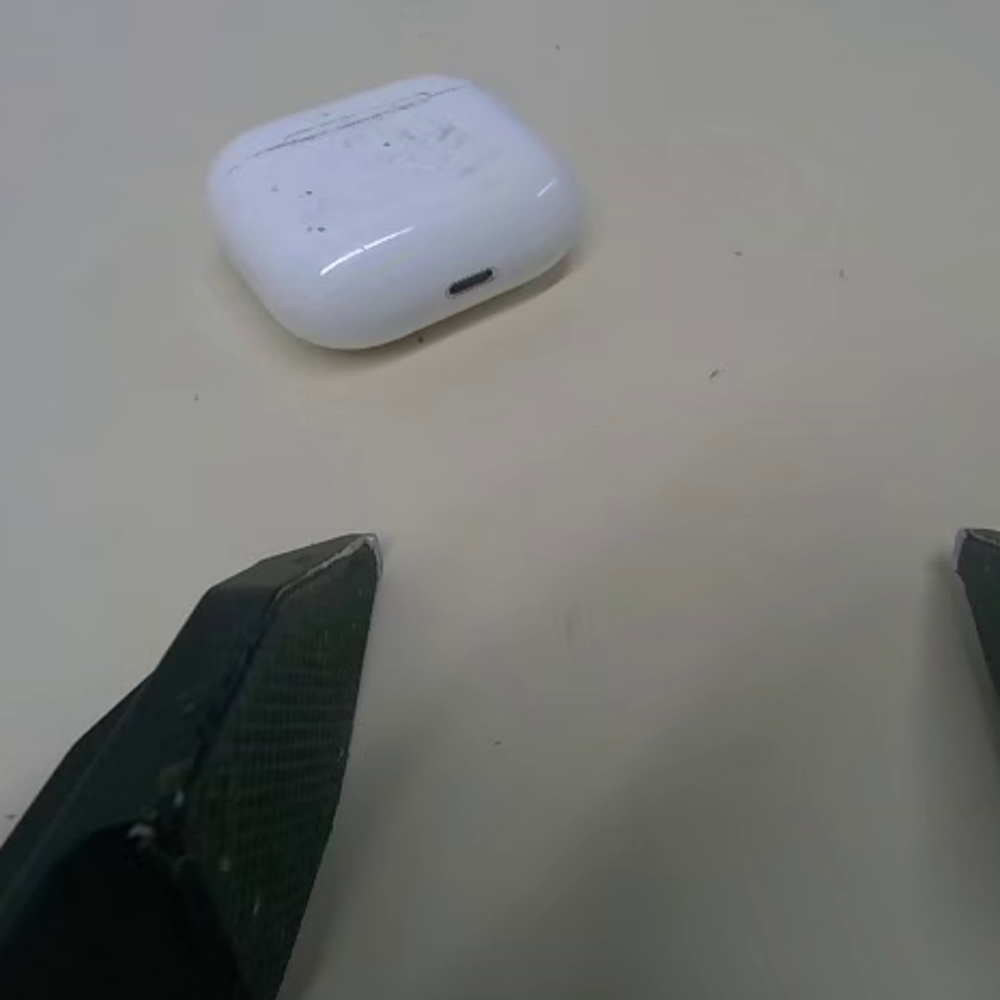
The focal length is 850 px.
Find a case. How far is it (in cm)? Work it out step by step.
Pixel: (394, 205)
Edges: (232, 265), (557, 156)
Span in the image = √((557 - 232)² + (265 - 156)²) = 343 px
Real span ≈ 5.0 cm
Depth = focal length × real span / span in the image = 850 × 5.0 / 343 = 12.4 cm
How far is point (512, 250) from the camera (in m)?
0.12
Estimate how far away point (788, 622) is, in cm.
10.4
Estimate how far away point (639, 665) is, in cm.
10.0
